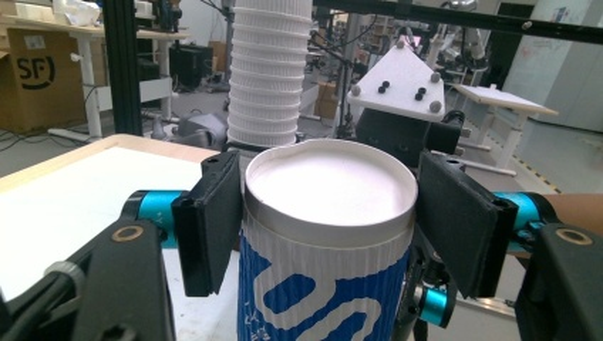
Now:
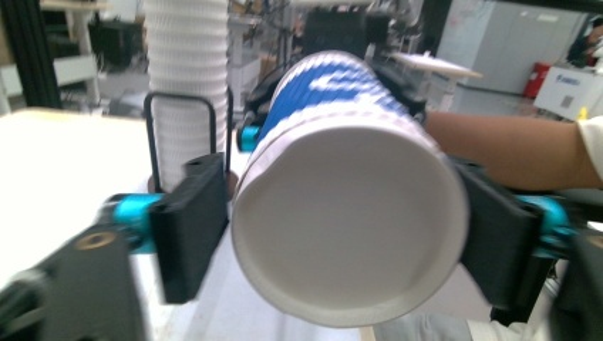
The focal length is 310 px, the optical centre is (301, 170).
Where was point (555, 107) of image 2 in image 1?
out of view
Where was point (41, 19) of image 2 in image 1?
[136, 50]
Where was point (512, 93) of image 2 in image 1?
[594, 131]
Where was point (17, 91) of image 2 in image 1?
[108, 108]
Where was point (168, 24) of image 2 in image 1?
[251, 85]
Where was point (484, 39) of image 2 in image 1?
[561, 71]
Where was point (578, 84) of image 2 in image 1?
out of view
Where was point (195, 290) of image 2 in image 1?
on the gripper
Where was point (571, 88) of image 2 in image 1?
out of view
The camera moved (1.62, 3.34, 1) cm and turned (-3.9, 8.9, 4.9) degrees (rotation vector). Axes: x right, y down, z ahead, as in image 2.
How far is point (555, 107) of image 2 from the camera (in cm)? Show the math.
Match in image 1: out of view, so can't triangulate
Depth ≈ 409.6 cm
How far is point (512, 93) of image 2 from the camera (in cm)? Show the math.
Match in image 1: (594, 131)
Lens distortion: small
Corrected for the turn = (594, 131) rotated by (3.9, -8.9, -4.9) degrees = (512, 95)
Shift in y = 95 - 93 = 2 px, too small to triangulate
Depth ≈ 541.3 cm
